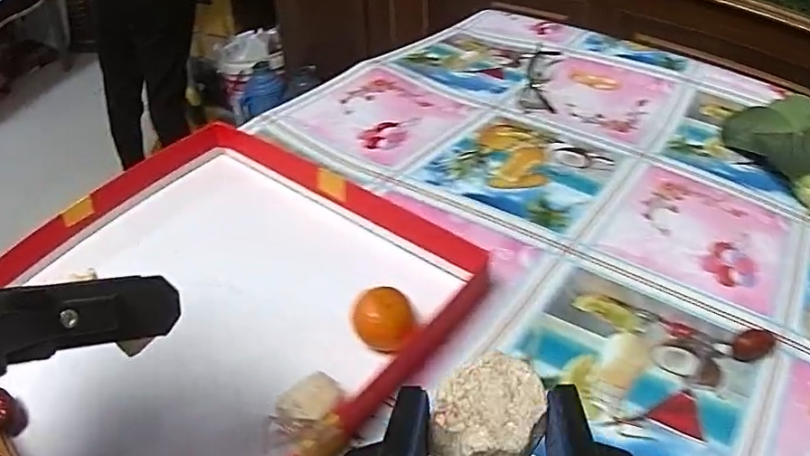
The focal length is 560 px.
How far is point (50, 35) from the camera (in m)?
2.592
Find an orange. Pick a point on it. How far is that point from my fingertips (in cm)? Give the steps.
Where the fingertips would meet: at (487, 417), depth ~ 12.9 cm
Orange: at (386, 322), depth ~ 25.2 cm
Forward = object depth - fingertip depth = 25.2 - 12.9 = 12.3 cm
Right of the fingertips ~ -4.5 cm
Down from the fingertips ~ -1.0 cm
Distance = sqrt(forward**2 + right**2 + down**2) = sqrt(12.3**2 + (-4.5)**2 + (-1.0)**2) = 13.1 cm
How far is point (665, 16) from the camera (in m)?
1.100
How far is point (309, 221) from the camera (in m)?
0.333
